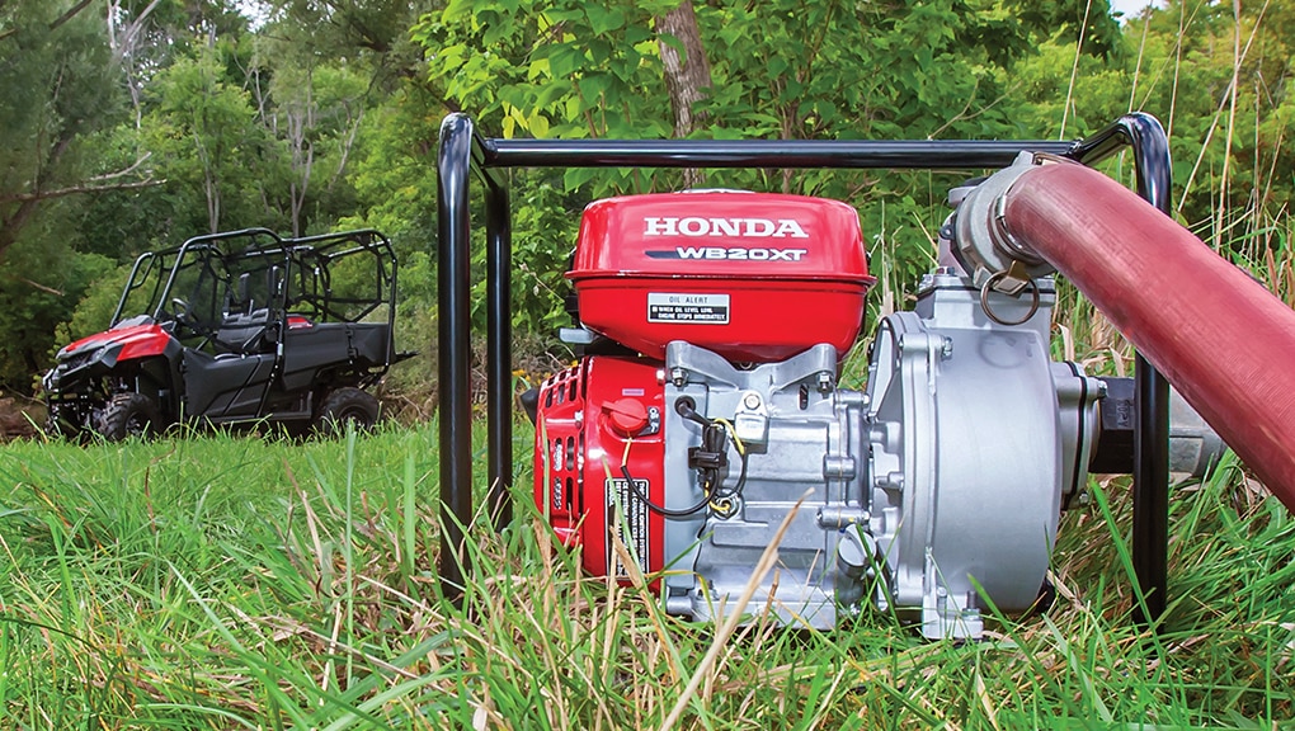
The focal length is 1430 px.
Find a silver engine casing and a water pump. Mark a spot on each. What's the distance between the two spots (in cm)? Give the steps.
Silver engine casing: at (885, 468), depth: about 94.2 cm
Water pump: at (787, 427), depth: about 97.2 cm
Gap across the image: about 6.6 cm
Depth gap = 97.2 - 94.2 = 3.0 cm
Straight-line distance = sqrt(gap across the image^2 + depth gap^2) = sqrt(6.6^2 + 3.0^2) = 7.2 cm
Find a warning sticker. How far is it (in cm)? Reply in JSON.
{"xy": [629, 524], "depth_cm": 97.7}
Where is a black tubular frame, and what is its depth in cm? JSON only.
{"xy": [716, 154], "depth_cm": 100.8}
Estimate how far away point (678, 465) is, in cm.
97.7
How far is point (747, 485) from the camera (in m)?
0.982
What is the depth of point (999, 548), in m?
0.919
